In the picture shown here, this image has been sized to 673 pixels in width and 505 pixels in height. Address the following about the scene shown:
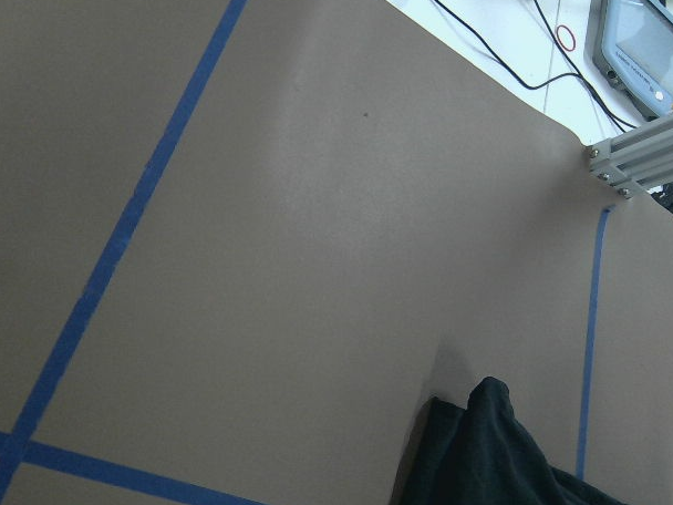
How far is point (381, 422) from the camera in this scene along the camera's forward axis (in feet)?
1.137

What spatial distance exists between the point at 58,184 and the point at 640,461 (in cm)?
51.8

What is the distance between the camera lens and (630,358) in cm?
49.3

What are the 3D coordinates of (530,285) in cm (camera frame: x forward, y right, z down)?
(44.8, 16.8, 2.8)

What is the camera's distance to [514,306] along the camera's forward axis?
17.00 inches

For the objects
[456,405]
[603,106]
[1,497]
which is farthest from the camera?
[603,106]

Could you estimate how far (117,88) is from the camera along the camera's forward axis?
1.015ft

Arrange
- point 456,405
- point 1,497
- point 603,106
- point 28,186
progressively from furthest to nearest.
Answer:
point 603,106 > point 456,405 > point 28,186 > point 1,497

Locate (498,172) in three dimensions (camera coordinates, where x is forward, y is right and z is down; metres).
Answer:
(0.460, 0.144, -0.071)

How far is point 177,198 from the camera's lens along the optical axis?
313 mm

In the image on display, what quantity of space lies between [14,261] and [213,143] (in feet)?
0.437

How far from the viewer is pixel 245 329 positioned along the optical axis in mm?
315

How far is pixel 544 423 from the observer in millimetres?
419

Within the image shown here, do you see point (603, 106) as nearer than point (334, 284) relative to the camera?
No

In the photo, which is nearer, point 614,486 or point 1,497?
point 1,497

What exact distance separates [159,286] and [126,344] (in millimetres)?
37

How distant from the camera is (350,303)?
0.356m

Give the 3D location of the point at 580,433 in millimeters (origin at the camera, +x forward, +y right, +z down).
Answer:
(436, 206, 153)

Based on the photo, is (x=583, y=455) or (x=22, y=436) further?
(x=583, y=455)

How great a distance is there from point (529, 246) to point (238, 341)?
28.0 centimetres

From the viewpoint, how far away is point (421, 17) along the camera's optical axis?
0.617m

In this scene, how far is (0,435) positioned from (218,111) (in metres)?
0.220

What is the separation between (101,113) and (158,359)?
0.147 m
